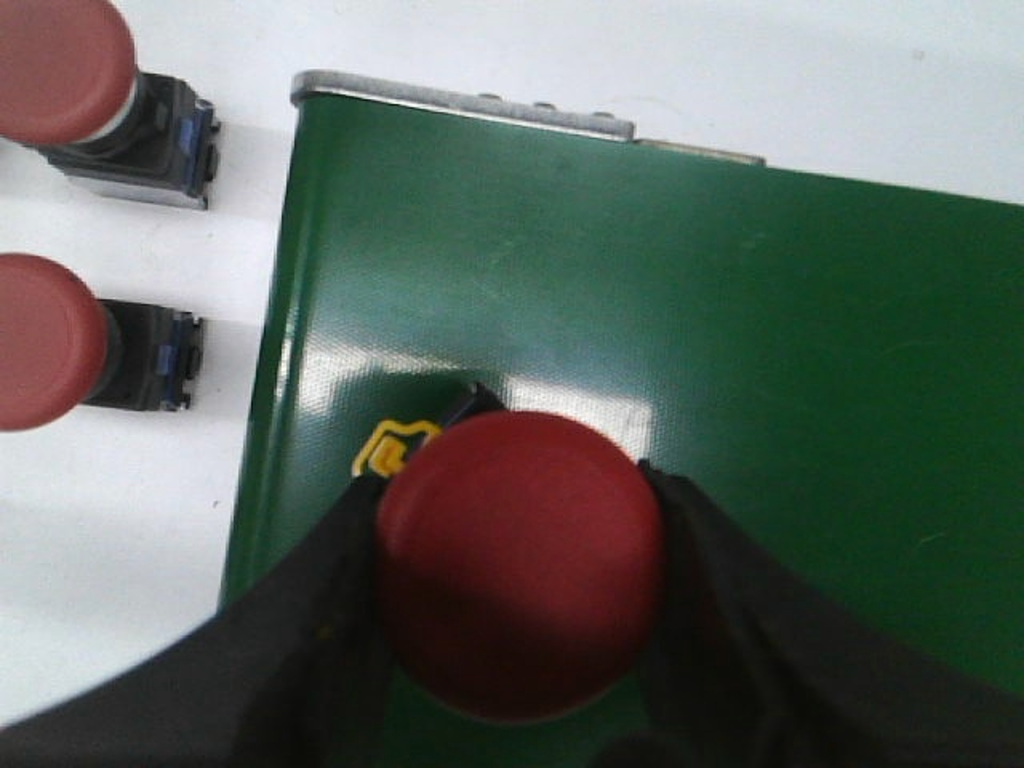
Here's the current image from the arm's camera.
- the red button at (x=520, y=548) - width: 39 mm
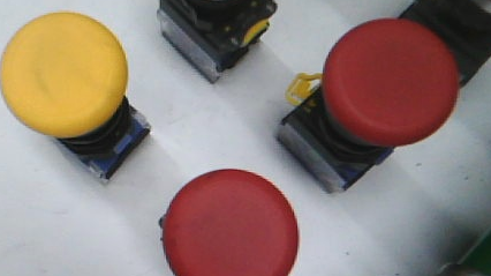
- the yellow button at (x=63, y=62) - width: 37 mm
